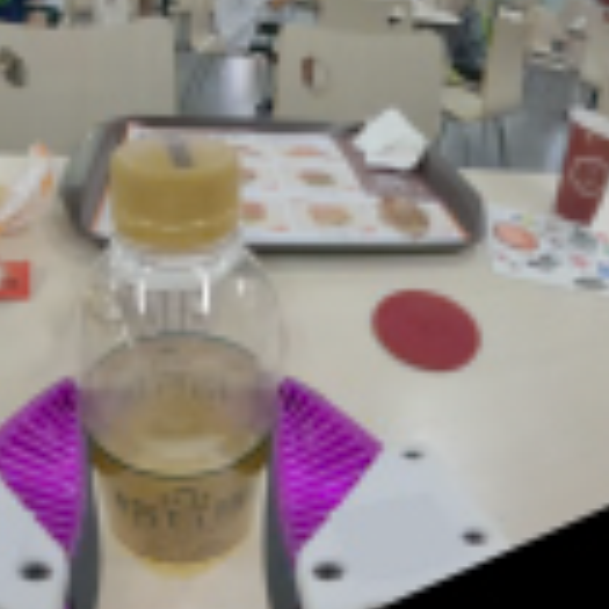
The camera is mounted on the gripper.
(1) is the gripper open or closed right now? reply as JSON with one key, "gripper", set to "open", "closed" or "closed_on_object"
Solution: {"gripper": "closed_on_object"}
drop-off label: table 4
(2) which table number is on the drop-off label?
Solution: Table 4
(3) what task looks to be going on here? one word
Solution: Grasping
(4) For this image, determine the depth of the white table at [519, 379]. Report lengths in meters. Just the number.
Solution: 0.361
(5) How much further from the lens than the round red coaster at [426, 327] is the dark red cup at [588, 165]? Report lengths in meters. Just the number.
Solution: 0.137
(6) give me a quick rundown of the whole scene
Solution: A gripper with purple ribbed fingers is around a clear, partly filled bottle with a yellowish cap, over a pale table. A grey tray with a printed paper liner and a crumpled white paper sits behind it, with a round red disc and a dark red cup to the right. Pale chairs and a blurry seating area are in the background.
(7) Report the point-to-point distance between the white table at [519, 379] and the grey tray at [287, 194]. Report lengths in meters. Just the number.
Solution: 0.302
